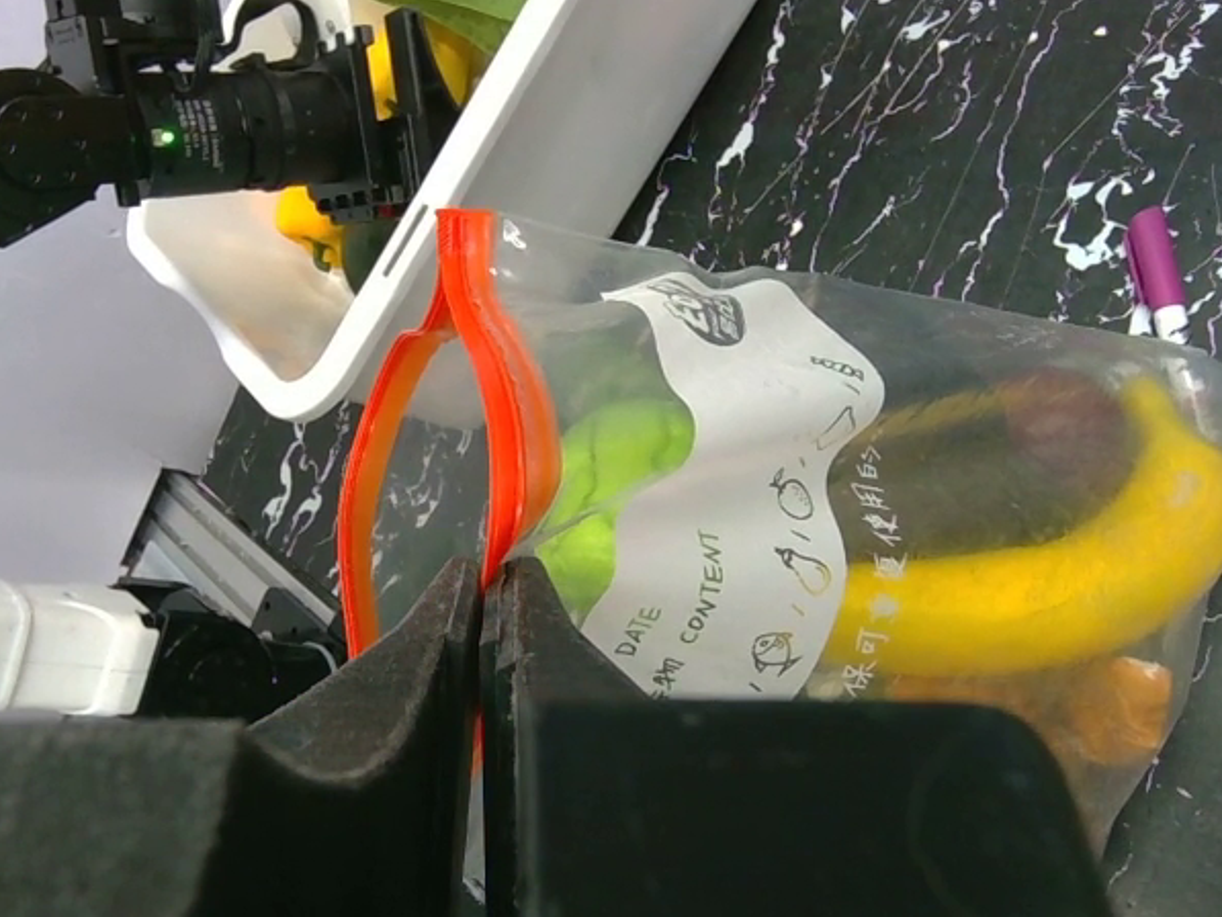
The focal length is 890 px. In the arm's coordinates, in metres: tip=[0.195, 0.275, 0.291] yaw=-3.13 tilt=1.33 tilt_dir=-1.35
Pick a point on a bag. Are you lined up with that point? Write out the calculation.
Bag: pixel (856, 492)
Where the gripper would land, going straight down: (956, 706)
Offset right in the image ≈ 0.038 m, after correcting for the viewing angle (in raw pixels, the point is left of the landing spot)
Offset up in the image ≈ 0.027 m
Image right, in the arm's axes = (cos(yaw), sin(yaw)) = (cos(-3.13), sin(-3.13)) = (-1.000, -0.012)
Image up, in the arm's axes = (-sin(yaw), cos(yaw)) = (0.012, -1.000)
Move = offset right × image right + offset up × image up = 0.038 × (-1.000, -0.012) + 0.027 × (0.012, -1.000) = (-0.038, -0.027) m
Goal = tip + move = (0.195, 0.275) + (-0.038, -0.027) = (0.157, 0.248) m
Distance to move = √((-0.038)² + (-0.027)²) = 0.047 m
Lined up (within 0.02 m)? 0.047 ≥ 0.02, so no
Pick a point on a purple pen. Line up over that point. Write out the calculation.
Purple pen: pixel (1157, 283)
Where the gripper would land, going straight down: (956, 706)
Offset right in the image ≈ 0.102 m
Offset up in the image ≈ 0.145 m
Image right, in the arm's axes = (cos(yaw), sin(yaw)) = (cos(-3.13), sin(-3.13)) = (-1.000, -0.012)
Image up, in the arm's axes = (-sin(yaw), cos(yaw)) = (0.012, -1.000)
Move = offset right × image right + offset up × image up = 0.102 × (-1.000, -0.012) + 0.145 × (0.012, -1.000) = (-0.100, -0.146) m
Goal = tip + move = (0.195, 0.275) + (-0.100, -0.146) = (0.095, 0.129) m
Distance to move = √((-0.100)² + (-0.146)²) = 0.177 m
Lined up already (within 0.02 m)? 0.177 ≥ 0.02, so no
